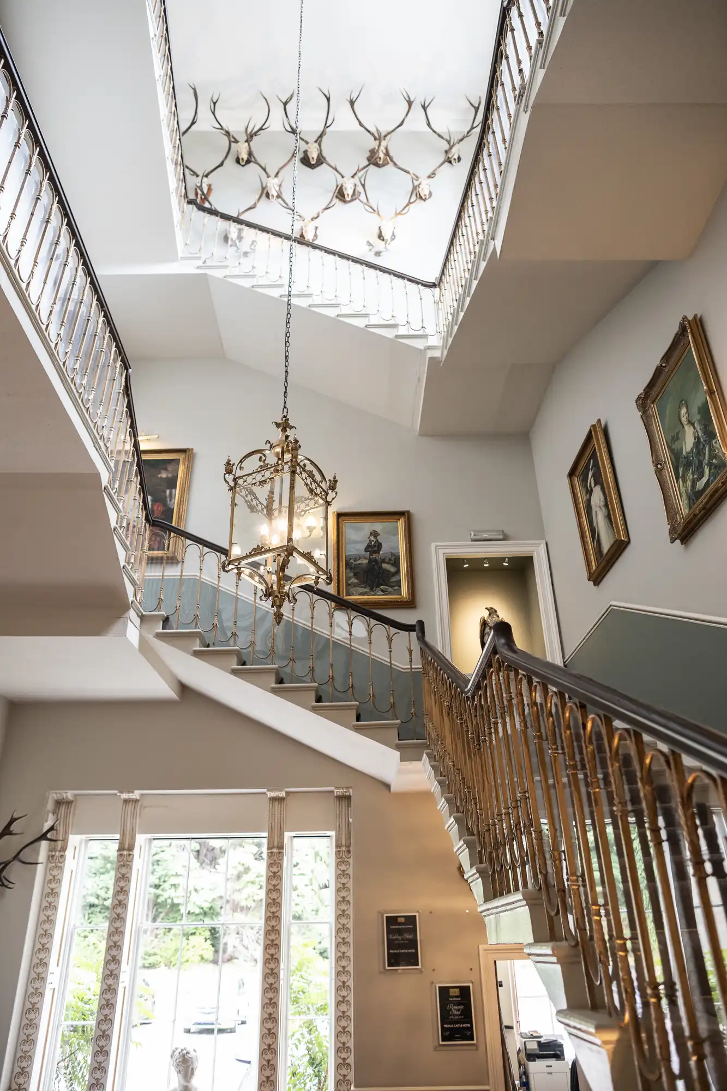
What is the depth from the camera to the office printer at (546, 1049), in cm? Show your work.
Edges: (523, 1049), (564, 1048)
Actual size across the view ≈ 36.4 cm
Apparent size = √((564 - 523)² + (1049 - 1048)²) = 41 px
Focal length ≈ 720 px
Distance = focal length · actual size / apparent size = 720 · 36.4 / 41 = 639.2 cm
